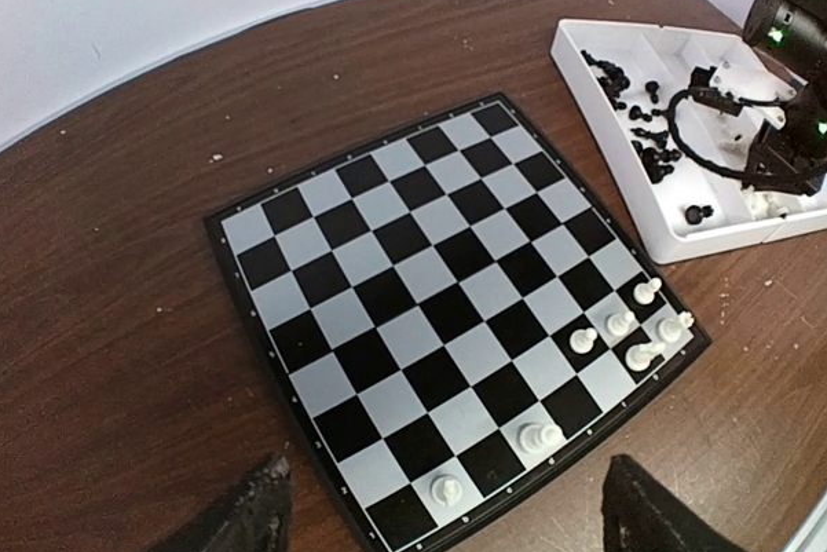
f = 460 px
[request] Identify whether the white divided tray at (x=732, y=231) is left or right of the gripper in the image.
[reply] right
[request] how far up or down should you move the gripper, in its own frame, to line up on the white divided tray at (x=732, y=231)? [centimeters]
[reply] 4.0 cm down
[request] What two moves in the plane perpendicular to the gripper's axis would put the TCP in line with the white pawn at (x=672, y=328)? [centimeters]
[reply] 15.9 cm right and 9.2 cm down
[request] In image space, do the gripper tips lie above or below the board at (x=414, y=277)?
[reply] below
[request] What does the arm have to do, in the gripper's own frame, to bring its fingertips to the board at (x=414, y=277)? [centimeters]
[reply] 2.3 cm left, 6.3 cm down and 21.1 cm forward
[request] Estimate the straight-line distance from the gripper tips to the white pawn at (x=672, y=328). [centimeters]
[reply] 26.2 cm
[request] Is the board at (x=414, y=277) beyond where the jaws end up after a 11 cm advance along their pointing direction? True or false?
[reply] true
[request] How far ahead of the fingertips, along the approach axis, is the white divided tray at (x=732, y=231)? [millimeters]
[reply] 241 mm
